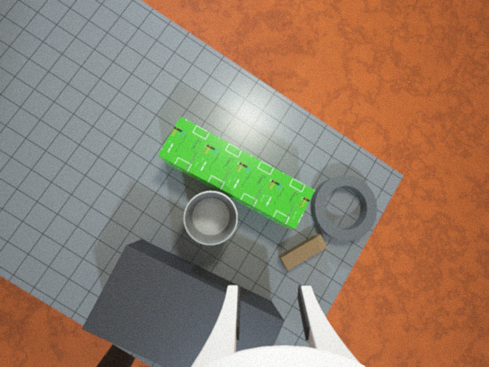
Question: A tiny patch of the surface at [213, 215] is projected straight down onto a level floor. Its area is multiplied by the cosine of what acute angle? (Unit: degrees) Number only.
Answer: 0

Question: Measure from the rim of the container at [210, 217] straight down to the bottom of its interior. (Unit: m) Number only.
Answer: 0.087

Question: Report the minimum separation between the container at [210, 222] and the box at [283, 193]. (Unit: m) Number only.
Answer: 0.006

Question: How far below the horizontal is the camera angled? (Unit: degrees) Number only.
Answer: 82

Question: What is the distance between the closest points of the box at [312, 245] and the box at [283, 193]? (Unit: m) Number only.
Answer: 0.039

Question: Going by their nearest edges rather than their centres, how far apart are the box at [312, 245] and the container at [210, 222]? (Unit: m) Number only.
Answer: 0.101

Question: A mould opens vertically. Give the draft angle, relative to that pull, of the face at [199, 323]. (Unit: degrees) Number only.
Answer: 90

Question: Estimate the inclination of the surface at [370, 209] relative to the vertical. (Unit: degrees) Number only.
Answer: 87

